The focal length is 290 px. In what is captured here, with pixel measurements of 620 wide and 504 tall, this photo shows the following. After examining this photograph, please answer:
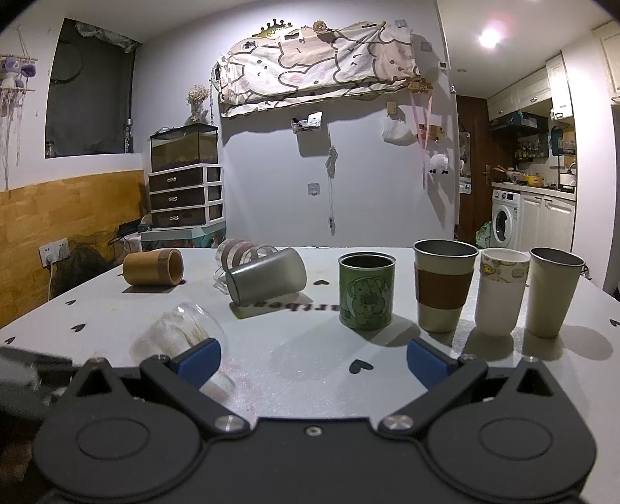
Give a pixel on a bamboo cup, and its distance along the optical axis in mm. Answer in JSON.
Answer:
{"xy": [153, 268], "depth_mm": 493}

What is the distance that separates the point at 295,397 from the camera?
0.244 metres

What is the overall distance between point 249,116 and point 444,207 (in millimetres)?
1018

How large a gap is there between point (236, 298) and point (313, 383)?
0.661 feet

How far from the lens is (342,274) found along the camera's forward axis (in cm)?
35.2

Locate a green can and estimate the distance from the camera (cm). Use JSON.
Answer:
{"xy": [366, 291], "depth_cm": 33.7}

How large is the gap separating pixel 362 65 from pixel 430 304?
1189 mm

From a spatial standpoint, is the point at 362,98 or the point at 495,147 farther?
the point at 495,147

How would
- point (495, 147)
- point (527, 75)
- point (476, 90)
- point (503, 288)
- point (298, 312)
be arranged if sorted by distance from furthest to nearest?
1. point (495, 147)
2. point (476, 90)
3. point (527, 75)
4. point (298, 312)
5. point (503, 288)

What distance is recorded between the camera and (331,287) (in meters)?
0.490

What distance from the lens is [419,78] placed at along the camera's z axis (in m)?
0.995

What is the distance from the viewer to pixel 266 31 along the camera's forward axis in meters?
1.072

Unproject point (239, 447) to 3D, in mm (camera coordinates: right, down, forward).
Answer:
(-15, 35, 47)

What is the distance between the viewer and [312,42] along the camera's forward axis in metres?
1.046

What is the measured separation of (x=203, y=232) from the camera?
1.218m

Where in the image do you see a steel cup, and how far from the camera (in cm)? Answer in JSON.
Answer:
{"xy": [266, 279], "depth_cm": 42.3}

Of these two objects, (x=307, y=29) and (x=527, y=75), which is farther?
(x=527, y=75)

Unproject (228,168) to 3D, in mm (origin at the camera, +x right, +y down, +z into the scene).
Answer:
(-439, -505, 1337)

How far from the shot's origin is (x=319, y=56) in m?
1.062

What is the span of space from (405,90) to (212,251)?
104.2 cm
